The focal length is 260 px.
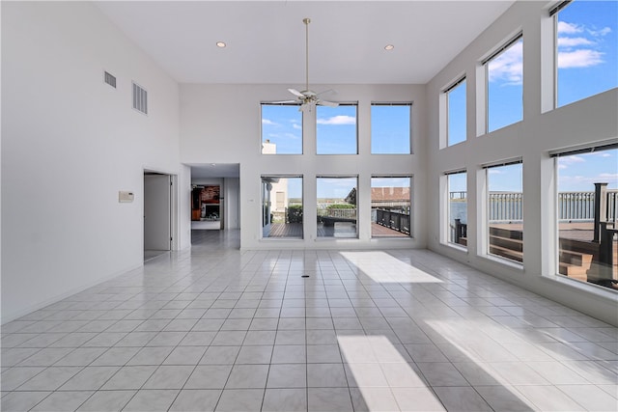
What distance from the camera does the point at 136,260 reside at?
5.14 metres

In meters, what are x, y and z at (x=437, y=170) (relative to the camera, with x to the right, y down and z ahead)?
(3.22, -0.89, 6.54)

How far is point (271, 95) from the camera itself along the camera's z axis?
6.96 metres

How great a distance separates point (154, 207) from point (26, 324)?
4377 mm

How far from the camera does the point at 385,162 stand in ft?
23.4

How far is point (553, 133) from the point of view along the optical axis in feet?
11.3

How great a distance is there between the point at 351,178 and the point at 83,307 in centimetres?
603

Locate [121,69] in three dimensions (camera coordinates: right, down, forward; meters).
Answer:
(-3.38, -2.45, 4.71)

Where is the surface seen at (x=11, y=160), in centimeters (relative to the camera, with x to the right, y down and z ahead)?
(-328, -50, 288)

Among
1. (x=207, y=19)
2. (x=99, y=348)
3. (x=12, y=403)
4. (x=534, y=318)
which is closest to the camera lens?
(x=12, y=403)

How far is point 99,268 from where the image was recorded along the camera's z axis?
4.20 m

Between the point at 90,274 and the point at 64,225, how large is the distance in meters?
0.91

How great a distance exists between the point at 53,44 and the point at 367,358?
5.22 metres

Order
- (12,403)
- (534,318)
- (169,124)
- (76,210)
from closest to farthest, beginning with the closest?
(12,403)
(534,318)
(76,210)
(169,124)

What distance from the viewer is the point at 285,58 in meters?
5.64

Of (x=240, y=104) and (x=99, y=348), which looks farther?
(x=240, y=104)

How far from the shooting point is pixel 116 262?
459cm

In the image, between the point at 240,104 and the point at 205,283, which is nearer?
the point at 205,283

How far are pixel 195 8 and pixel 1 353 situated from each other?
16.0ft

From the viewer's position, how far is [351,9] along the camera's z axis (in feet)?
13.8

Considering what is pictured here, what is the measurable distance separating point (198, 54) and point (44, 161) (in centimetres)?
359

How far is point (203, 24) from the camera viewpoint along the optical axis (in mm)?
4535

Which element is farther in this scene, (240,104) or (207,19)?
(240,104)
